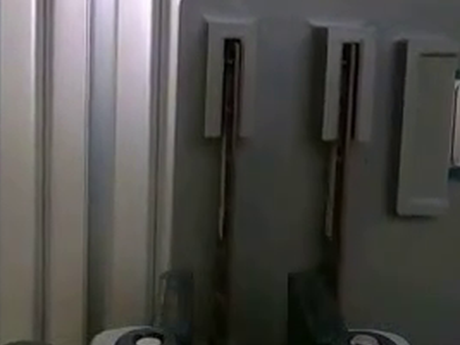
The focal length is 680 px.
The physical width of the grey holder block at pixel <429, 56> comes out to 1.7 cm.
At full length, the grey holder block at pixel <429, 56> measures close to 5.8 cm.
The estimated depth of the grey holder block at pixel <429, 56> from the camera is 22.0 cm.
